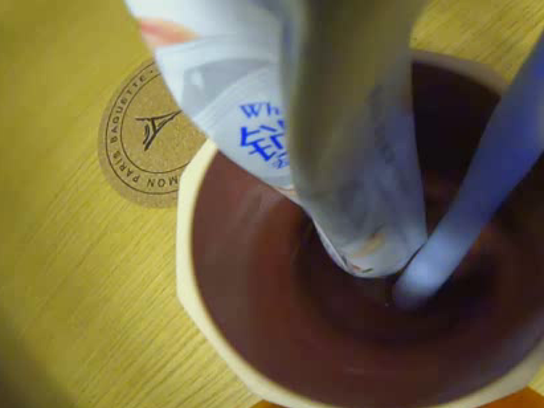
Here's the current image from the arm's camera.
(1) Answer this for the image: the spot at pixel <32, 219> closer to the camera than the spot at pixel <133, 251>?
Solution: nope
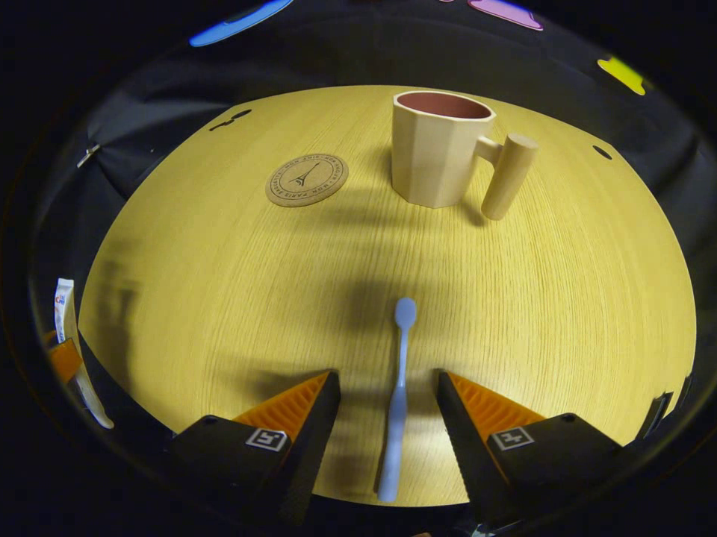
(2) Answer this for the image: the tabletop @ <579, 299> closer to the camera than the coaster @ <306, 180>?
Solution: yep
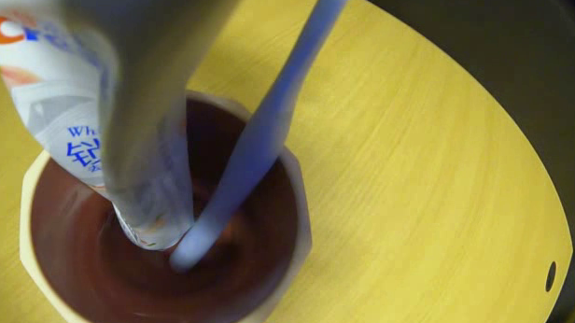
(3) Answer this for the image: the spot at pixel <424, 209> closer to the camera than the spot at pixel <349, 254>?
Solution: nope
